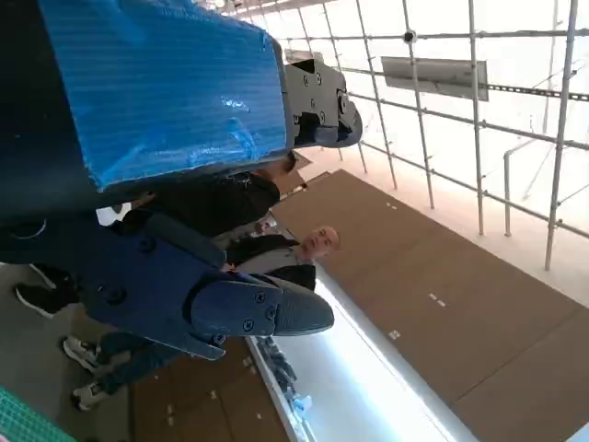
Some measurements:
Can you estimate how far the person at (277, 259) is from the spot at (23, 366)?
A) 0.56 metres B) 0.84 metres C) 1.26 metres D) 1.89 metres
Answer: C) 1.26 metres
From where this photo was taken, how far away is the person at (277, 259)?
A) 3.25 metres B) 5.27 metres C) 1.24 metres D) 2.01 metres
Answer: D) 2.01 metres
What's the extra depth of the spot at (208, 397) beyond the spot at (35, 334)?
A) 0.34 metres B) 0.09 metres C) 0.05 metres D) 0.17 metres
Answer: A) 0.34 metres
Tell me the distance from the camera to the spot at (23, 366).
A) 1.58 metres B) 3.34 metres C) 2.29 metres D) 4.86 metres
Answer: A) 1.58 metres
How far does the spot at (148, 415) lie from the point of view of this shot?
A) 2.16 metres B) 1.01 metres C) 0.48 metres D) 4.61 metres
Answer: A) 2.16 metres
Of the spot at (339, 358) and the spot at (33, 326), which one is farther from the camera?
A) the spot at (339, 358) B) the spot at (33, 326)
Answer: A) the spot at (339, 358)
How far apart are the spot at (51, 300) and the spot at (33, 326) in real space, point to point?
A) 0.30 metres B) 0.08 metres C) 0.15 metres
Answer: C) 0.15 metres
